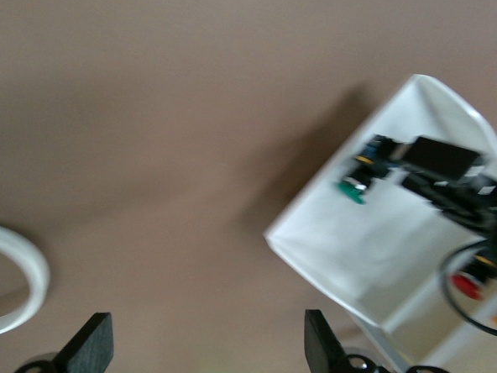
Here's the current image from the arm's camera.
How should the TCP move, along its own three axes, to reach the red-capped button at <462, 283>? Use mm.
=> 300 mm to the right, 69 mm down and 236 mm forward
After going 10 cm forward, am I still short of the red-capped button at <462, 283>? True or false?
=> True
